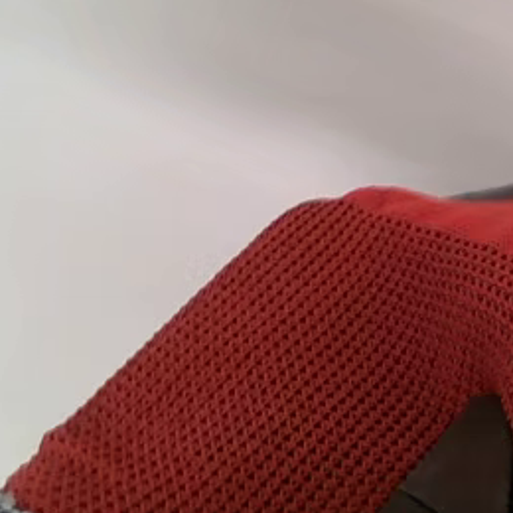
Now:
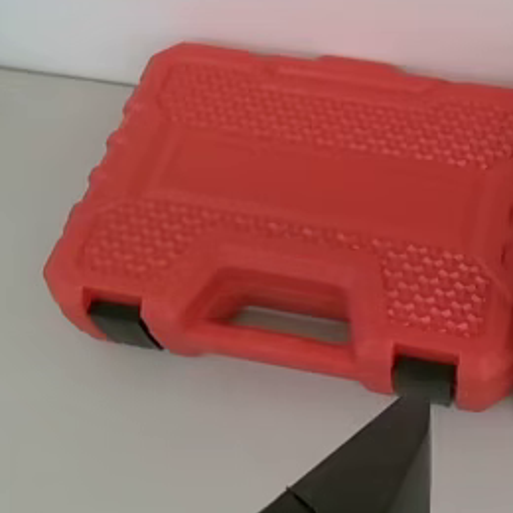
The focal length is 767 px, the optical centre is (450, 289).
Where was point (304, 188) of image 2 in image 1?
out of view
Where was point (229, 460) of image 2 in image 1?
[405, 5]
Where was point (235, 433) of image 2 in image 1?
out of view
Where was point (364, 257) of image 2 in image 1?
out of view
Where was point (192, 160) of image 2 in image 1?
out of view
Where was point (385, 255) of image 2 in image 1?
out of view
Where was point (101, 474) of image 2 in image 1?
out of view
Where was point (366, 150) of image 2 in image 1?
out of view
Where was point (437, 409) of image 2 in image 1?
out of view
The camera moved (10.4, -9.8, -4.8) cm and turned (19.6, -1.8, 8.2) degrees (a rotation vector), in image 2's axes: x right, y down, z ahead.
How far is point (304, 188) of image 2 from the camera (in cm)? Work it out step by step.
In image 1: out of view, so can't triangulate
Depth by eye: about 42.9 cm
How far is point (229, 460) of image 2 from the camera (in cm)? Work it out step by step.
In image 1: (405, 5)
Lens distortion: small
With the camera's turn undone = (405, 5) rotated by (-19.6, 1.8, -8.2) degrees = (412, 286)
Parallax in x = 412 - 229 = 183 px
Pixels from centre = 412 - 450 = -38 px
Depth = (focal length * move right - pixels from centre * move ahead) / parallax = (767 * 10.4 - (-38) * (-4.8)) / 183 = (7976.8 - 182.4) / 183 = 7794.4 / 183 = 42.6 cm
